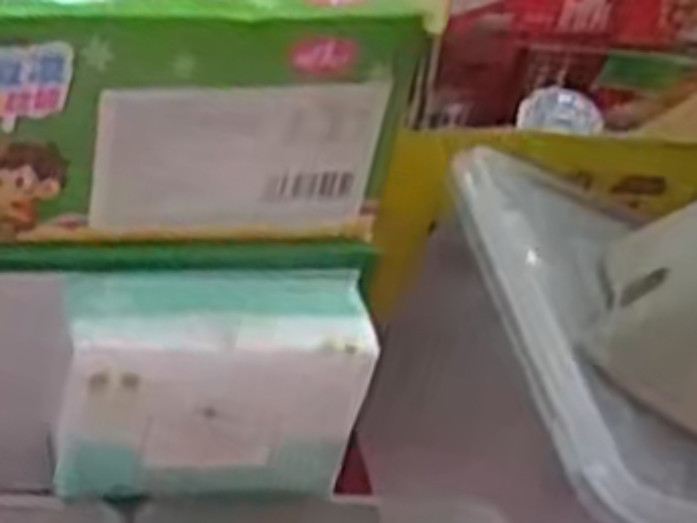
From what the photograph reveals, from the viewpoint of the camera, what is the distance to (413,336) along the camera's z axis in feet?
1.922

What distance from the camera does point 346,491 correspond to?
58.1 cm

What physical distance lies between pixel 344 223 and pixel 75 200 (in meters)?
0.108

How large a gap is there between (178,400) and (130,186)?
0.273 ft

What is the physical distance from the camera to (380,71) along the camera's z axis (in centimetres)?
51.0

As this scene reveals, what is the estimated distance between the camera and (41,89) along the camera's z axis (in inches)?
18.77

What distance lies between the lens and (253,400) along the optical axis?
533 mm

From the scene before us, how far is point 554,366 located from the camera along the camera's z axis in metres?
0.488

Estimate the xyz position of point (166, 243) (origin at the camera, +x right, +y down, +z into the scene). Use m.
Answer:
(-0.072, -0.007, 0.541)

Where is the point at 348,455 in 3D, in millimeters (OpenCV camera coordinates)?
(-1, 81, 583)

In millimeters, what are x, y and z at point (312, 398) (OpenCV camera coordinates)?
(-15, 53, 537)

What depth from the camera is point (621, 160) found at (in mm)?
623

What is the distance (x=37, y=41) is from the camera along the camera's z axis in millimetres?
467

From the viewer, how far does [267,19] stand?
0.486 meters
